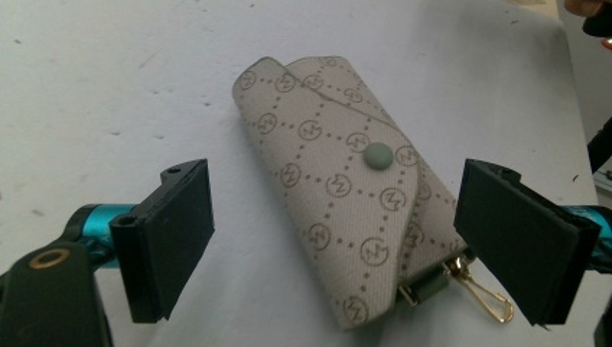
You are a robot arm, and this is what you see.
Prompt: depth from camera for the grey patterned key pouch at (368, 201)
a) 168 mm
b) 101 mm
Response: b

Prompt: What's the span of the grey patterned key pouch at (368, 201) along its longest direction?
a) 65 mm
b) 105 mm
Response: b

Prompt: From this photo, how wide is the grey patterned key pouch at (368, 201)?
a) 217 mm
b) 49 mm
c) 103 mm
d) 23 mm
Response: b

